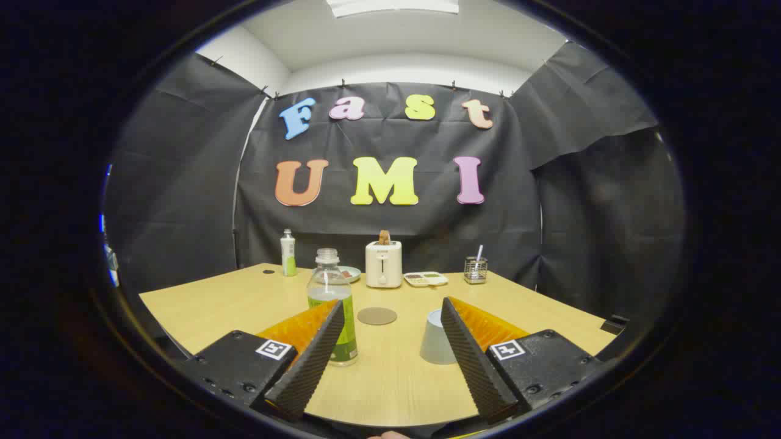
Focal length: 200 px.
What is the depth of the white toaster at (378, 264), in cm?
66.7
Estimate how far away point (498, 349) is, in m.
0.062
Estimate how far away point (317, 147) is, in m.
0.962
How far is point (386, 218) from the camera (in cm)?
94.2
